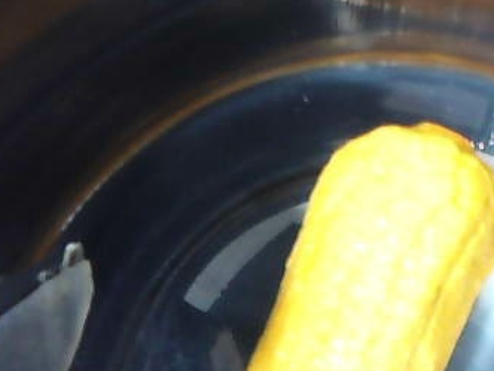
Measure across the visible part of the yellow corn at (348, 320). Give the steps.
Physical size ≈ 3.5 cm
Edges: (278, 294), (446, 358)
Size in the image = √((446 − 278)² + (358 − 294)²) = 180 px
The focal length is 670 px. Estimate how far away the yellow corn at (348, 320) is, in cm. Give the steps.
Depth = focal length × physical size / size in the image = 670 × 3.5 / 180 = 13.0 cm
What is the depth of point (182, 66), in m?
0.162
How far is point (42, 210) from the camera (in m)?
0.158
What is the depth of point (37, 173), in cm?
15.3
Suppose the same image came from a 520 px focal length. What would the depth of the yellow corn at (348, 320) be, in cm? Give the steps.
Depth = focal length × physical size / size in the image = 520 × 3.5 / 180 = 10.1 cm
